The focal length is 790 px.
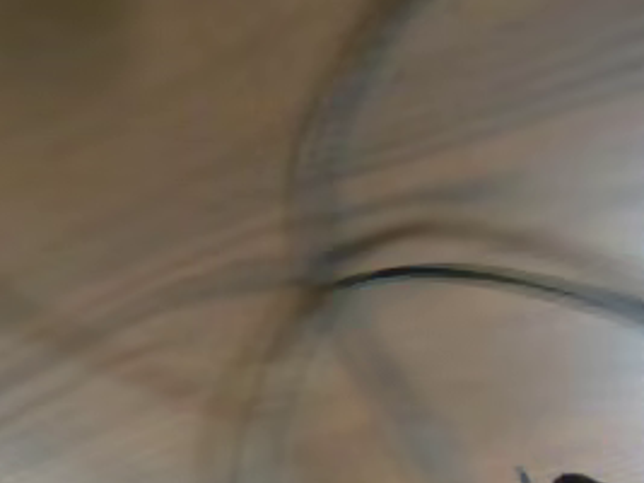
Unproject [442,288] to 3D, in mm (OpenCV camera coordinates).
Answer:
(30, 12, 215)

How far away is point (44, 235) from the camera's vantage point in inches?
8.43

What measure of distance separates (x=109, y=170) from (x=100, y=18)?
41 millimetres

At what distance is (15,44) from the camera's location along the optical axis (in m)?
0.198

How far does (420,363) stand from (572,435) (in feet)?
0.144

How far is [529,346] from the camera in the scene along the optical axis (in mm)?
219

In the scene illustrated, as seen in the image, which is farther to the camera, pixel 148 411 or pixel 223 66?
pixel 148 411

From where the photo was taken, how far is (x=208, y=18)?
0.639 ft

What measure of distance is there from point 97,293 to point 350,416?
0.080 metres

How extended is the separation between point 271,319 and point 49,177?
73 mm

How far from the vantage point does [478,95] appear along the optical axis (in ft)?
0.653

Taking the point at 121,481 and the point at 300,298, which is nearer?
the point at 300,298

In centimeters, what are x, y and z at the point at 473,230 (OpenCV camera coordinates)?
(3.7, -0.3, 20.9)

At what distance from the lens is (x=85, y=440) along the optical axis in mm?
234

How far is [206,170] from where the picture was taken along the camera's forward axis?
0.678 ft

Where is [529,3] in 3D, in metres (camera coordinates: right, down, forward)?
(0.047, -0.055, 0.192)

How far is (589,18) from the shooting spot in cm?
19.3

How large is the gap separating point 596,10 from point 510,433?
0.111 m

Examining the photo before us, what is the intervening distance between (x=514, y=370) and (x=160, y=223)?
0.335ft

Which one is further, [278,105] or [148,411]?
[148,411]

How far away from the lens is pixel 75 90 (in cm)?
20.1
